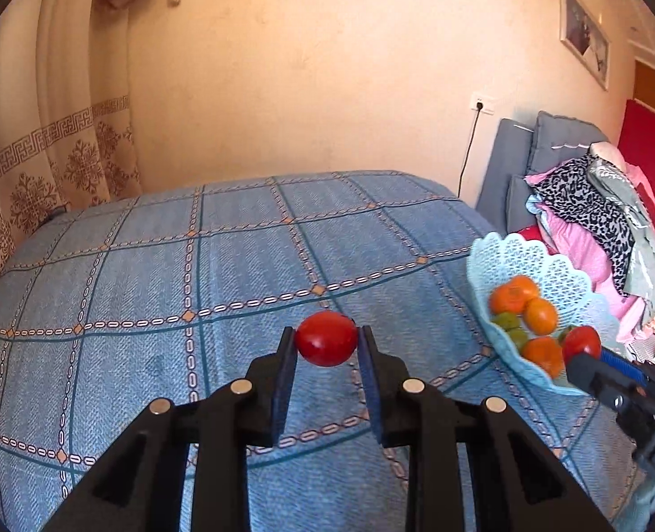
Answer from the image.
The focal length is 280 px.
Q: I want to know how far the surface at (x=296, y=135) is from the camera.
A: Around 97.2 centimetres
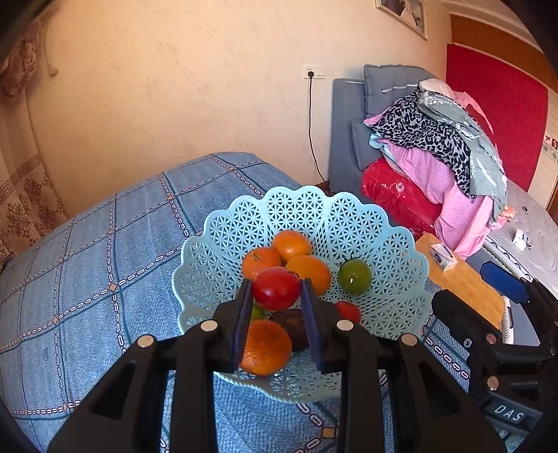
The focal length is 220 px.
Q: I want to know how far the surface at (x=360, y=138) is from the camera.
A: Around 119.5 centimetres
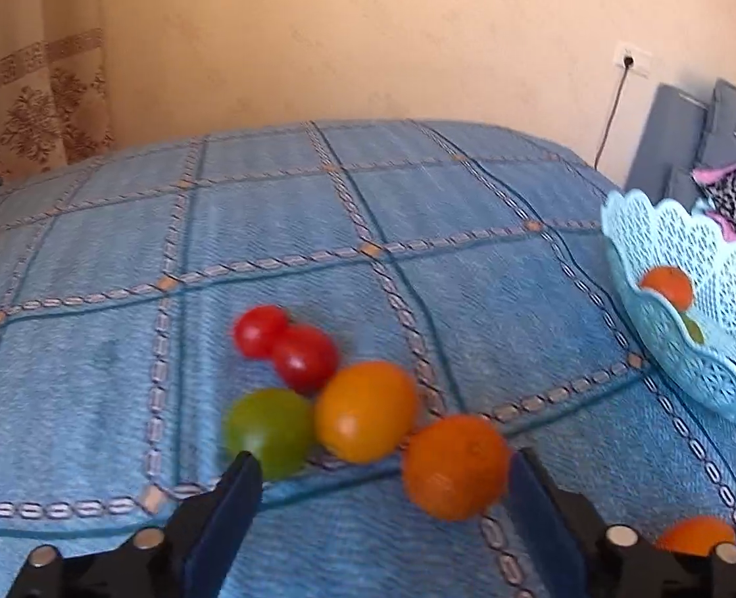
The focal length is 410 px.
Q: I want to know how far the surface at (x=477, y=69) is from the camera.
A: Around 98.1 centimetres
